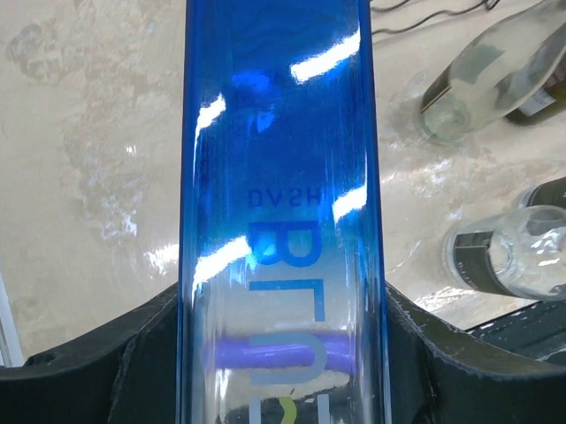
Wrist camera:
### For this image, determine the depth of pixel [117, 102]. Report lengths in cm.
around 48.9 cm

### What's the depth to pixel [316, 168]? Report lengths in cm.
around 11.1 cm

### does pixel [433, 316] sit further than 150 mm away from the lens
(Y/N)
N

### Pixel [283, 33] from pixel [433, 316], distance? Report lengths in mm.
around 93 mm

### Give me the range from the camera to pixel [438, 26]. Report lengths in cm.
around 51.2 cm

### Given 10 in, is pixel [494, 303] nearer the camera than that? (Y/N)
N

